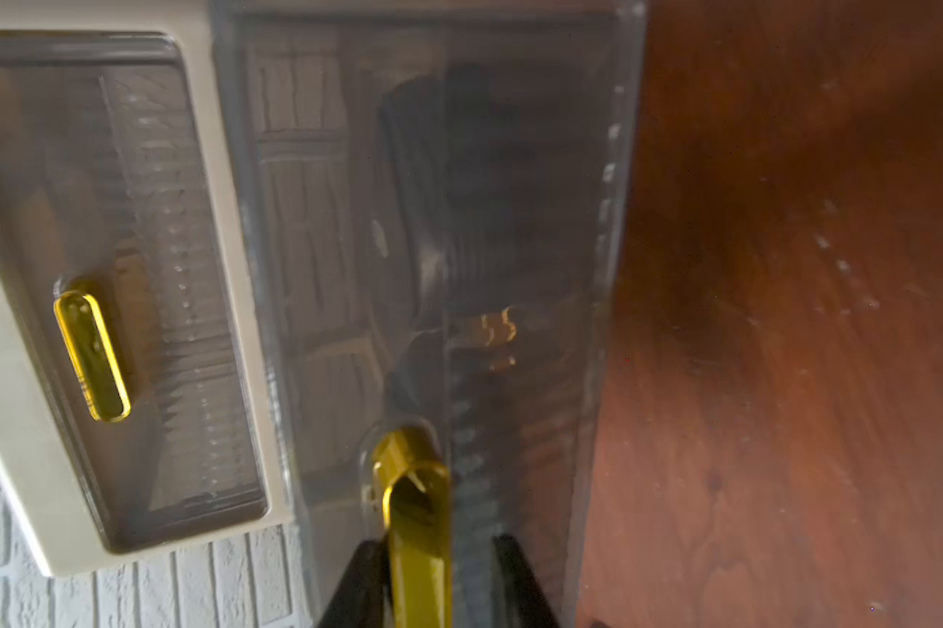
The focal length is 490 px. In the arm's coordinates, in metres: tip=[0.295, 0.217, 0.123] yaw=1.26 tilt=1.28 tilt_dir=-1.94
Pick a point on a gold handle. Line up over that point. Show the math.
Gold handle: at (429, 619)
Where the gripper would land: (448, 569)
Gap right in the picture ≈ 0.003 m
Gap up in the picture ≈ -0.006 m
Picture right, in the arm's axes = (cos(yaw), sin(yaw)) = (cos(1.26), sin(1.26)) = (0.306, 0.952)
Picture up, in the arm's axes = (-sin(yaw), cos(yaw)) = (-0.952, 0.306)
Move = gap right · picture right + gap up · picture up = 0.003 · (0.306, 0.952) + (-0.006) · (-0.952, 0.306) = (0.007, 0.001) m
Target = tip + move = (0.295, 0.217) + (0.007, 0.001) = (0.302, 0.218) m
Distance to move = √(0.007² + 0.001²) = 0.007 m
Lined up to begin with (within 0.02 m)? 0.007 < 0.02, so yes
